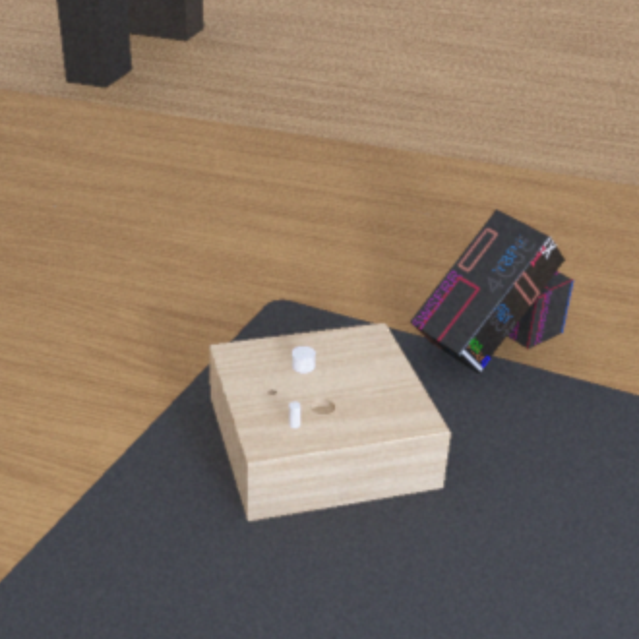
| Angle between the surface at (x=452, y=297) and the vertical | 49 degrees |
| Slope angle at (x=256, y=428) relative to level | 0 degrees |
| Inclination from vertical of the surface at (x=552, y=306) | 0 degrees |
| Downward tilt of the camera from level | 33 degrees |
